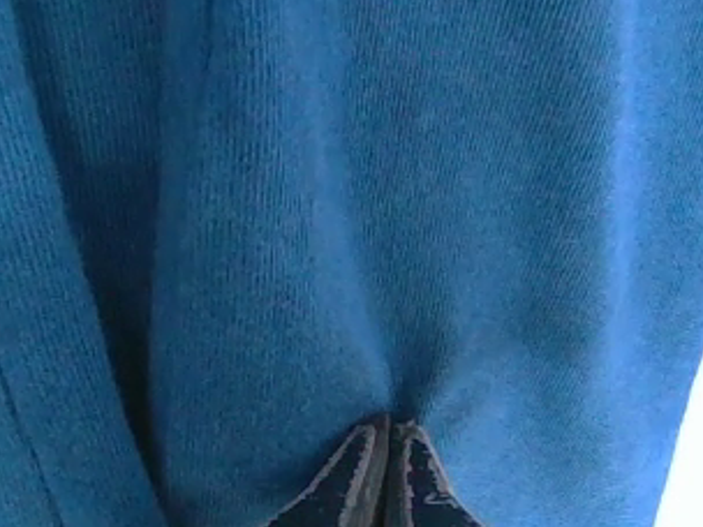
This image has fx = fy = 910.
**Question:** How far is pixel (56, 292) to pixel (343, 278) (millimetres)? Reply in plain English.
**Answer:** roughly 37 millimetres

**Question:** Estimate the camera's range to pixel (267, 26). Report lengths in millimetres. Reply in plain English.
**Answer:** About 103 millimetres from the camera.

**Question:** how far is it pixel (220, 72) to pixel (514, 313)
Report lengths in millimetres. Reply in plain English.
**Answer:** Roughly 64 millimetres.

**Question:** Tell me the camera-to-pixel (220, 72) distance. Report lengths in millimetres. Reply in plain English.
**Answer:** Its depth is about 105 millimetres.

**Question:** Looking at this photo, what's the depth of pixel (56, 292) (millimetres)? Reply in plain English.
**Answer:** Somewhere near 114 millimetres.

